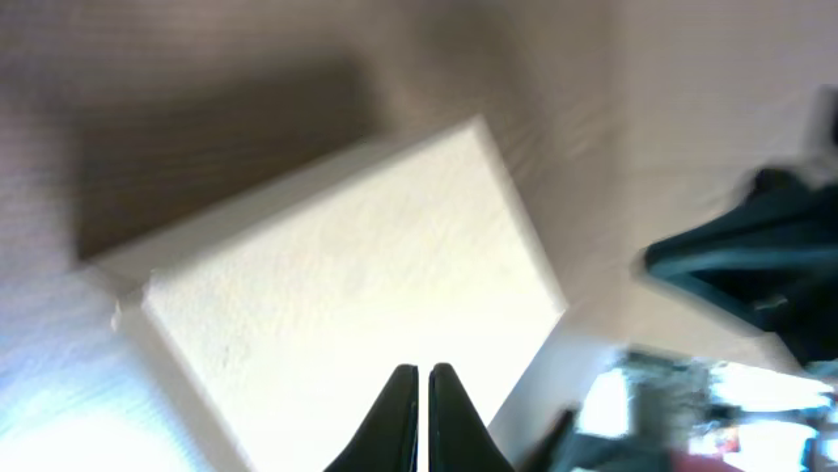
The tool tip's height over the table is 18.1 cm.
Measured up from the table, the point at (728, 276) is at 22.0 cm.
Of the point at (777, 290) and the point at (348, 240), the point at (348, 240) is lower.
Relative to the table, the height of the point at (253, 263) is 10.1 cm.
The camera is 24.2 cm above the table.
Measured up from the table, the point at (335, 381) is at 10.5 cm.
